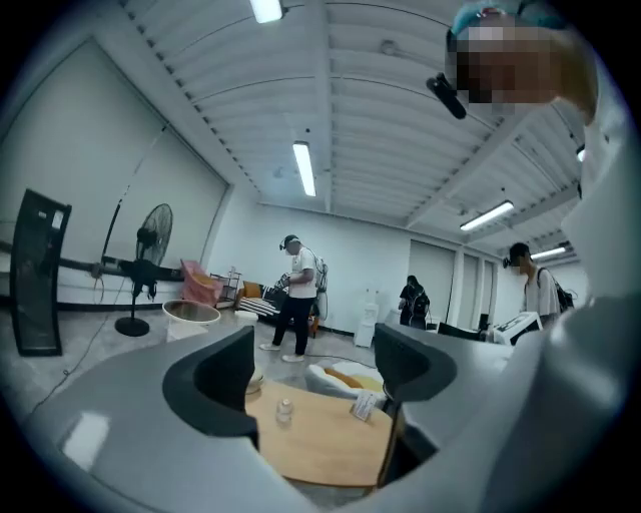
Work out which of the spot at (246,162) and the spot at (245,139) is closer to the camera.
spot at (245,139)
From where this photo was taken, how far away is the person at (296,295) in metres? No need to be exact. Digits only.
1.8
